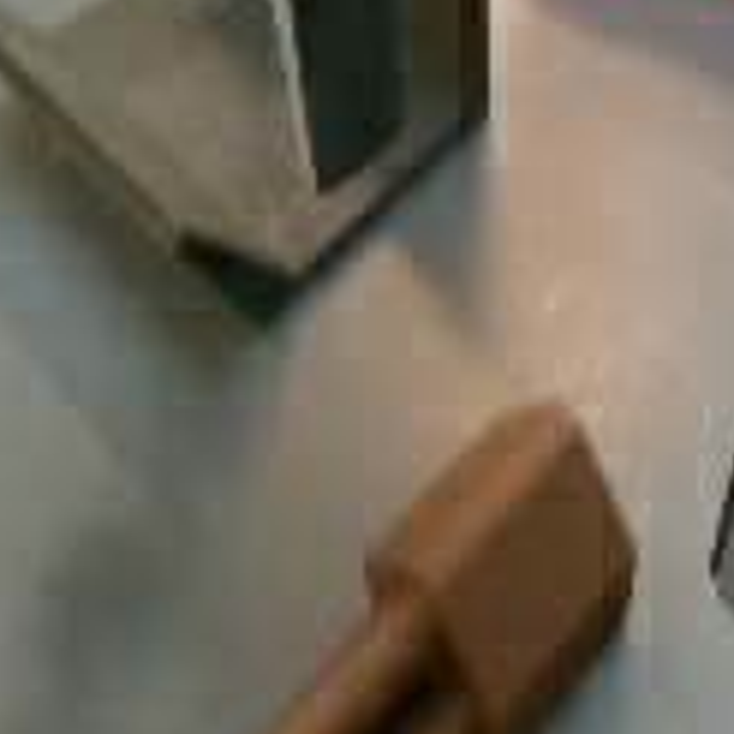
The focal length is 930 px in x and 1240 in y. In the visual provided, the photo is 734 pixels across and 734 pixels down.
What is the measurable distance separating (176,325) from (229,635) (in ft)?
0.244

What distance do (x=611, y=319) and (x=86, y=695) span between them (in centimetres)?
14.4

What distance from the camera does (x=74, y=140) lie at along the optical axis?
24.1 cm

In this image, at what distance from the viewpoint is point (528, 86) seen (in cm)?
29.1

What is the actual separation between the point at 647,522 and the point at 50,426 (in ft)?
0.488

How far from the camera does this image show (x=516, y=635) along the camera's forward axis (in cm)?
17.0

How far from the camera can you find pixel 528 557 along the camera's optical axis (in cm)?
17.2

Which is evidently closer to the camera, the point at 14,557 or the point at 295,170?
the point at 14,557

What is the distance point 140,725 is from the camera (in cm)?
20.1

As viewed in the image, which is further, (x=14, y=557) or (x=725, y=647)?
(x=14, y=557)

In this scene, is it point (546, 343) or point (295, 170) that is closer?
point (546, 343)

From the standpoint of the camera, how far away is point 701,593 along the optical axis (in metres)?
0.198

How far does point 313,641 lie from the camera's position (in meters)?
0.205

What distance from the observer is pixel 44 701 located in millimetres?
207

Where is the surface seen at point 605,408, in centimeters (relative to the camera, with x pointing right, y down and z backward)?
(5.9, 0.8, -22.7)

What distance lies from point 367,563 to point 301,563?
0.032 meters

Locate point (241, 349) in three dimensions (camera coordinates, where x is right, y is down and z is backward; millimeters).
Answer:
(-32, -3, -250)

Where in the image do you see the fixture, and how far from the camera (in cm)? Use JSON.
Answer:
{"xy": [140, 110], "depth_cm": 29.2}
